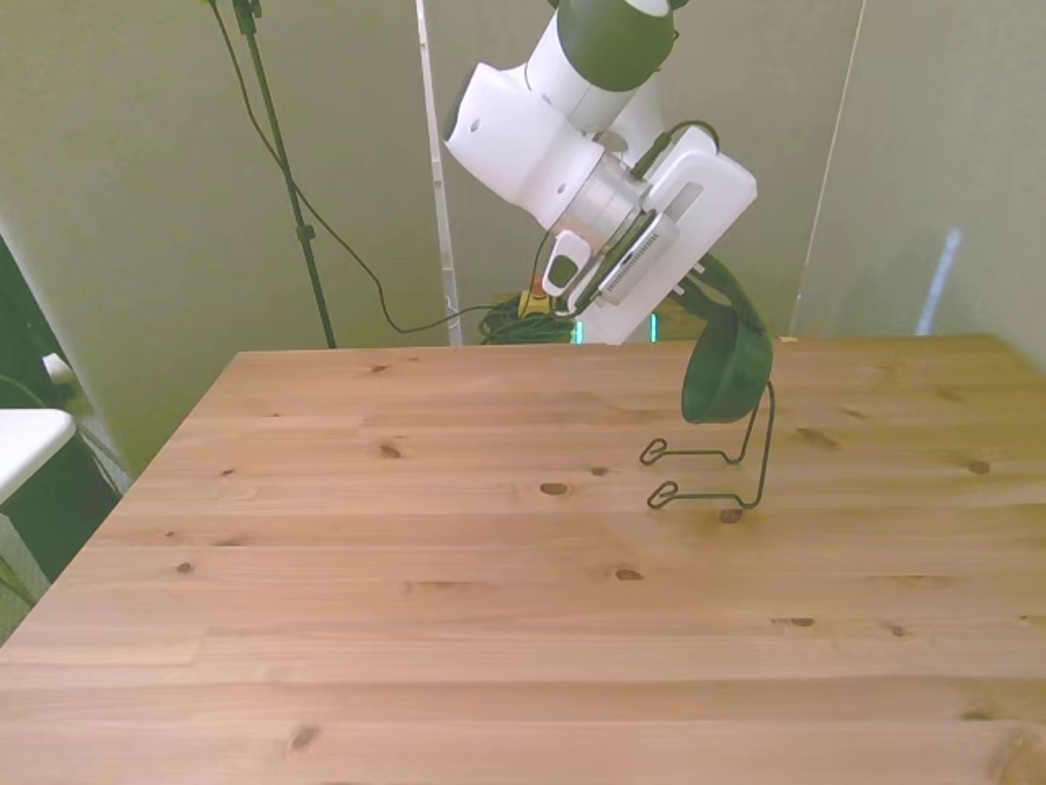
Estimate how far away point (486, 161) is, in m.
0.537
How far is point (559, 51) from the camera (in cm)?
53.1
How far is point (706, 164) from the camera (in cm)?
52.8
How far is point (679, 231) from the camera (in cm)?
56.2
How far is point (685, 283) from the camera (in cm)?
59.4
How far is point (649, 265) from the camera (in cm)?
58.3
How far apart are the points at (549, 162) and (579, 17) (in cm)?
10.8
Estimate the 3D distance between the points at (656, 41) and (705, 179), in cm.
11.3
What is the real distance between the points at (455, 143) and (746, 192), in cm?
24.6
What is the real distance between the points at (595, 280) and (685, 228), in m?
0.092
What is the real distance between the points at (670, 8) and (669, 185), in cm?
13.5
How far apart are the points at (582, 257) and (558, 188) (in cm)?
6.4
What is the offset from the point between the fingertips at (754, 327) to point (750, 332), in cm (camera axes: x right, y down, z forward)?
-0.6, 0.5, -0.8
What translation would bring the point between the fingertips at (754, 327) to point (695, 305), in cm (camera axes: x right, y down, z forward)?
-6.0, -2.0, -1.3
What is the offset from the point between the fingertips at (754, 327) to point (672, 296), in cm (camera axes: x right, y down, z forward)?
-8.1, -2.8, -1.4
